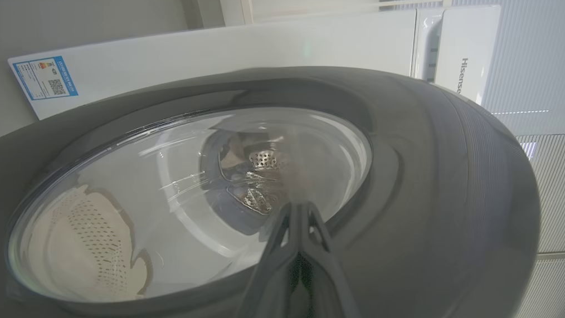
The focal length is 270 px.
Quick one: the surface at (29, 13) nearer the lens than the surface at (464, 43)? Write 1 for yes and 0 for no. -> 0
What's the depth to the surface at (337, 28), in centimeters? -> 40.4 cm
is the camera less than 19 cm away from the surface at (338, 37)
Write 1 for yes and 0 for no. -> 0
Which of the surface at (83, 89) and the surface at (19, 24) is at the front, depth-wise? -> the surface at (83, 89)
